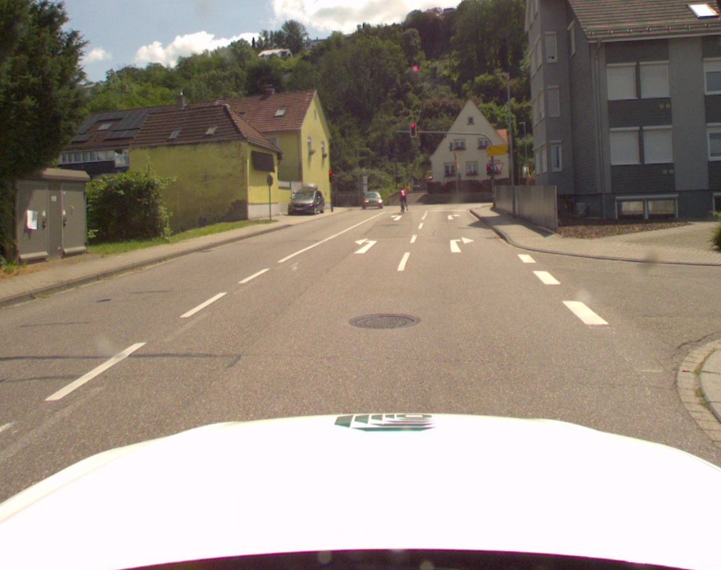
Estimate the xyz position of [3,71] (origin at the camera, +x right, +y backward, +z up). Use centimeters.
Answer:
(-668, -1085, 396)

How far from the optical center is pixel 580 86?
82.7 ft

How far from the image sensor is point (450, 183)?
62.6m

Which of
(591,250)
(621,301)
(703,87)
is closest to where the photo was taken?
(621,301)

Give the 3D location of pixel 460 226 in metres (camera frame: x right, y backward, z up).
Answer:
(4.12, -24.11, 2.40)

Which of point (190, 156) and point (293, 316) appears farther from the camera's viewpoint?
point (190, 156)

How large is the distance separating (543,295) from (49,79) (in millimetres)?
10453

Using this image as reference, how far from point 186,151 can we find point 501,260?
26.9 meters

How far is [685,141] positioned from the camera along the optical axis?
75.3 ft

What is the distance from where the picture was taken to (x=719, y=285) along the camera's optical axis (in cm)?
902

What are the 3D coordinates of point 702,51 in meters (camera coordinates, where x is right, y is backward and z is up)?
(13.73, -22.29, 9.15)

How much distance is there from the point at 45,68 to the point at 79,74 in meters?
1.45

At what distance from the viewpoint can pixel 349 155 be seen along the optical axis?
71.8m

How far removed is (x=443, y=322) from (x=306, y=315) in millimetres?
1742

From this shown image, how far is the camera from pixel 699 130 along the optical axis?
22795 millimetres

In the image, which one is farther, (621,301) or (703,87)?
(703,87)

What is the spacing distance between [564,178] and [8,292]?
957 inches

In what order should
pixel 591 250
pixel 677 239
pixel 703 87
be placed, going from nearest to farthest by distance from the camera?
pixel 591 250 < pixel 677 239 < pixel 703 87

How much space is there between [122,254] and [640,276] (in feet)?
40.9

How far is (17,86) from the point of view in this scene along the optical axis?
11.3 metres

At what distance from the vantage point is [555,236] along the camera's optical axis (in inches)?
675

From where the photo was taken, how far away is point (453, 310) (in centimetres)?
754

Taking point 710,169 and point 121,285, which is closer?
point 121,285
